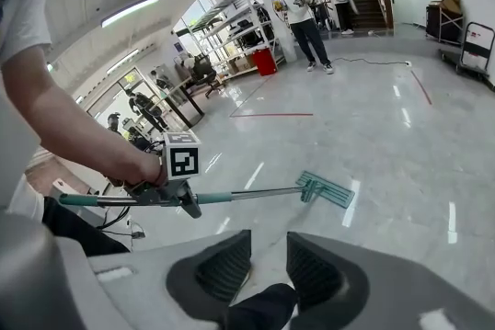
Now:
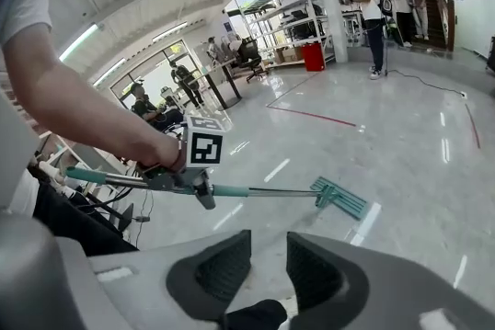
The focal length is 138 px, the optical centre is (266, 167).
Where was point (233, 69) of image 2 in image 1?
[190, 88]
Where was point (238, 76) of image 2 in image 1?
[197, 94]
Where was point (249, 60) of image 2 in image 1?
[205, 76]
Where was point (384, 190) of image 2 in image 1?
[351, 162]
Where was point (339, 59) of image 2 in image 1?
[288, 59]
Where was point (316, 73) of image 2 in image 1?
[269, 76]
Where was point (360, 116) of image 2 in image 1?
[318, 105]
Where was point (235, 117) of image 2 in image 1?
[201, 133]
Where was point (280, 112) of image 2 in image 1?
[244, 119]
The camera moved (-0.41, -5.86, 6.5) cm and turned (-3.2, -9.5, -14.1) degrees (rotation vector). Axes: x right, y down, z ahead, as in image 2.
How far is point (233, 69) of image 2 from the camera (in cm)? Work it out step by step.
In image 1: (190, 88)
Lens distortion: too large to triangulate
Estimated depth ≈ 380.2 cm
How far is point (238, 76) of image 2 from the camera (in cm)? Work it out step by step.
In image 1: (197, 94)
Lens distortion: too large to triangulate
Estimated depth ≈ 388.5 cm
